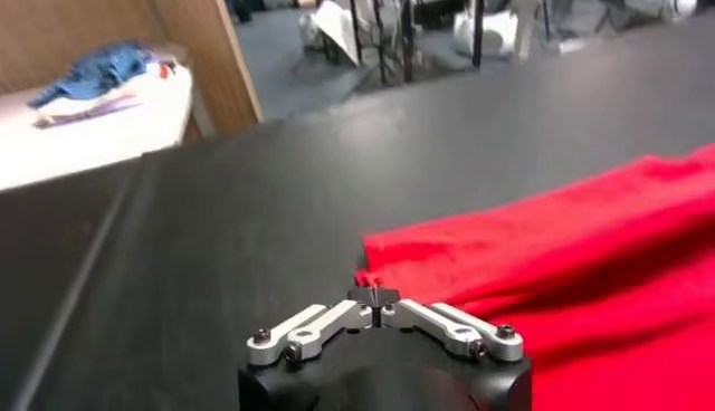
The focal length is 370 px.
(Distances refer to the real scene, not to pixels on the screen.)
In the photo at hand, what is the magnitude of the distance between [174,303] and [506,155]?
1.223ft

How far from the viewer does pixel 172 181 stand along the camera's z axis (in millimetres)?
475

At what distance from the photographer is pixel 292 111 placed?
263.4 cm

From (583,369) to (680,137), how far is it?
0.34m

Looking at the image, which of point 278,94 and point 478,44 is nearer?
point 478,44

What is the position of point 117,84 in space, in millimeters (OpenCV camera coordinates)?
(-483, -246, 730)

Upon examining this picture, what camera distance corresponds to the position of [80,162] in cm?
57.9

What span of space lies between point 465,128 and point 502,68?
20.6cm

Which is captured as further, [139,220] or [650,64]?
[650,64]

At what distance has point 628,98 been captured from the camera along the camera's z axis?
47.8cm

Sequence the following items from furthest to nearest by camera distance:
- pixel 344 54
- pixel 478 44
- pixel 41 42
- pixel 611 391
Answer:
pixel 344 54, pixel 478 44, pixel 41 42, pixel 611 391

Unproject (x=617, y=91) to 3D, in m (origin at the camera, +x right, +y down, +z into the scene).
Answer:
(0.354, -0.158, 0.497)

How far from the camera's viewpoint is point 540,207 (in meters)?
0.33

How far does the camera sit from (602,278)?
0.867ft

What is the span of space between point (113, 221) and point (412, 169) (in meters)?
0.35

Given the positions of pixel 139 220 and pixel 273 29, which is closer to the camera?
pixel 139 220

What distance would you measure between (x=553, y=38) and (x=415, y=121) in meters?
2.99

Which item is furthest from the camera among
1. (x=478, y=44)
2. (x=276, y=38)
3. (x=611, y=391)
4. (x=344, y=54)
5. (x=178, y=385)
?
(x=276, y=38)

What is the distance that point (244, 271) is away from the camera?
335 millimetres

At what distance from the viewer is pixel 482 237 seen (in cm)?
30.7

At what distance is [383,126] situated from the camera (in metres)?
0.51

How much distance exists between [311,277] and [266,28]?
5.02 metres

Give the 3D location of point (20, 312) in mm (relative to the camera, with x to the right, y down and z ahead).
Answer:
(-311, 97, 335)
